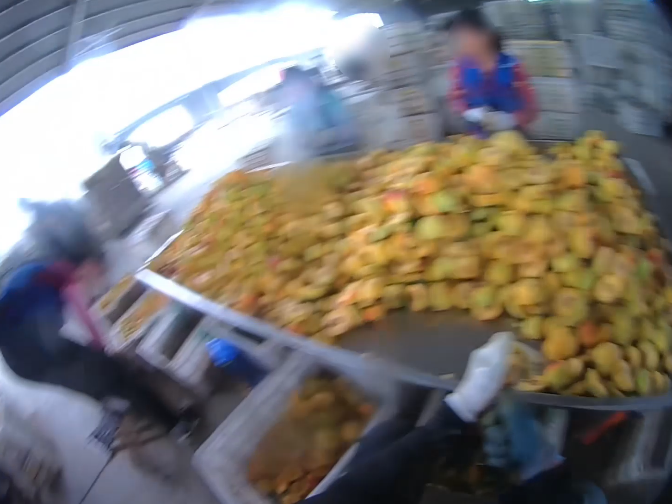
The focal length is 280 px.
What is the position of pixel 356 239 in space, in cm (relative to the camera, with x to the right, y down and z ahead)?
(5.6, -3.4, 77.8)

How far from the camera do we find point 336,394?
2.630 feet

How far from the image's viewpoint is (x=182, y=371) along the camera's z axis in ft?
3.390

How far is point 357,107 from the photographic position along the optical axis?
2.084 m

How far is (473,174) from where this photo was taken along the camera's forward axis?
1.930 feet

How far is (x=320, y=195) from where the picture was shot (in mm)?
1038

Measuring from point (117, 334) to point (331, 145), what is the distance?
181.2 centimetres

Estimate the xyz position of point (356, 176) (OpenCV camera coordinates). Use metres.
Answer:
(0.090, -0.308, 1.140)

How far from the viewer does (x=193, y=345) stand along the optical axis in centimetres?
102.5

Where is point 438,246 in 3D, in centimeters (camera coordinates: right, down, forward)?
(23.8, -1.2, 62.6)

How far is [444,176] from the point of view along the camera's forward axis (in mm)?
627

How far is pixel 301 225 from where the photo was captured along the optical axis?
0.968 metres

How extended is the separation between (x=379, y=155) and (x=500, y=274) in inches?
36.42

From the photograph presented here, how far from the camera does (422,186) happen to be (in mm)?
646

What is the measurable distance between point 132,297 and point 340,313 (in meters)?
1.640
